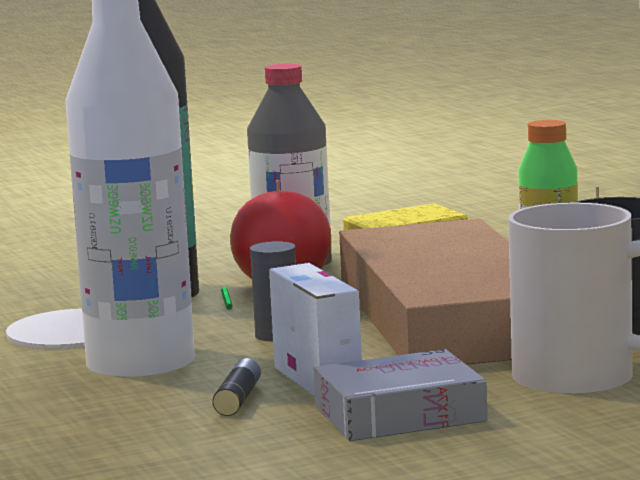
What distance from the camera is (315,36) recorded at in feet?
9.815

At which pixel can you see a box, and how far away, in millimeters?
(312, 321), 1230 millimeters

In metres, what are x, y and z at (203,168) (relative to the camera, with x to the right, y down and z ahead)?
(-0.121, -0.075, 2.004)

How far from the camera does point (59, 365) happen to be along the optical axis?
52.77 inches

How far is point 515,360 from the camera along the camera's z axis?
125.3cm

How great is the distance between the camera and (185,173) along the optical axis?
147.9 centimetres

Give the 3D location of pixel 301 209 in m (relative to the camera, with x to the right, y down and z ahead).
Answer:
(-0.014, -0.024, 1.492)

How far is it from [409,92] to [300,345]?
1.199 metres

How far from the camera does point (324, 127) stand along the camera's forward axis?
1565 mm

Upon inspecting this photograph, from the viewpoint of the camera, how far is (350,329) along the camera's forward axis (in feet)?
4.042

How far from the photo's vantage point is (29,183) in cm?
197.1

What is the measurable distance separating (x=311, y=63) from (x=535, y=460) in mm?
1647

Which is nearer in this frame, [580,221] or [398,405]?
[398,405]

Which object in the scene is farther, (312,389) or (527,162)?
(527,162)

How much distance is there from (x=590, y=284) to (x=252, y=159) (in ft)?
1.403

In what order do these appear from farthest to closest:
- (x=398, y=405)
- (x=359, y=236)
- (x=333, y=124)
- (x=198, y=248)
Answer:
(x=333, y=124) > (x=198, y=248) > (x=359, y=236) > (x=398, y=405)

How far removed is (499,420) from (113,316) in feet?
0.926

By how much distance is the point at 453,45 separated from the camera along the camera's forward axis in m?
2.820
